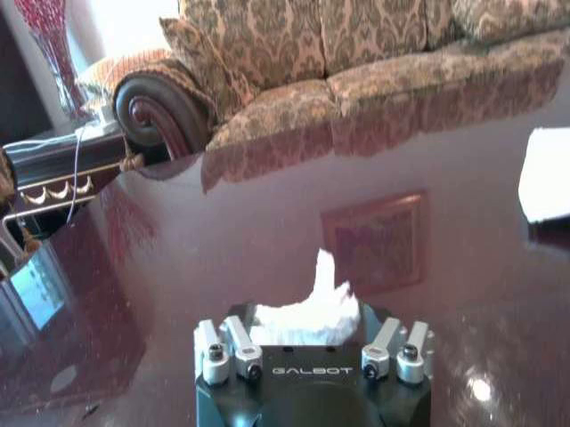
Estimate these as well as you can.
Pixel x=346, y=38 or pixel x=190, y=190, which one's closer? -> pixel x=190, y=190
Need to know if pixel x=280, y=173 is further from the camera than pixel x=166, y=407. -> yes
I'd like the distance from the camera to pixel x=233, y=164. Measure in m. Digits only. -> 0.617
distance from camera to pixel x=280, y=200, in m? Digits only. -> 0.445
